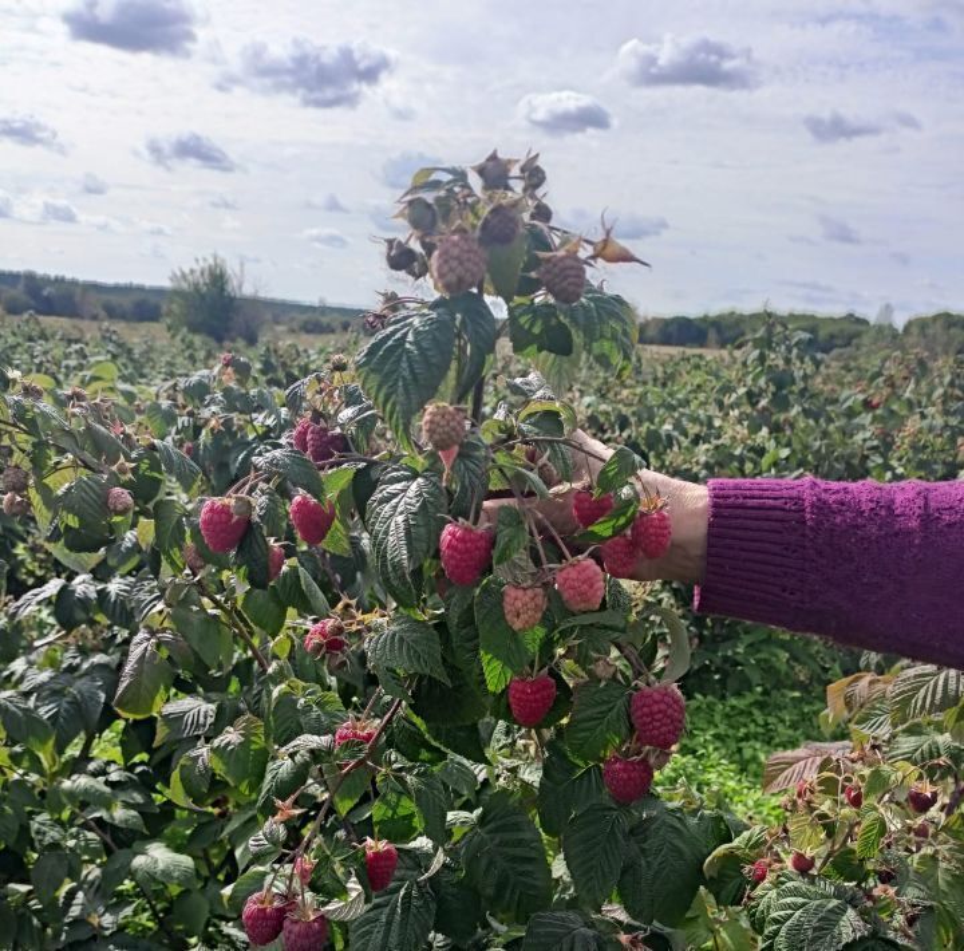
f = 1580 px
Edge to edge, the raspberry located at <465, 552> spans 3 centimeters.
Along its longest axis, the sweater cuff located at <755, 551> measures 10 centimeters.
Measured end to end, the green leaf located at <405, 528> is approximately 7 centimeters.
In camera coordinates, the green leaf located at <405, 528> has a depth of 81 centimeters.
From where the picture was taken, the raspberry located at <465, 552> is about 82 centimeters away.
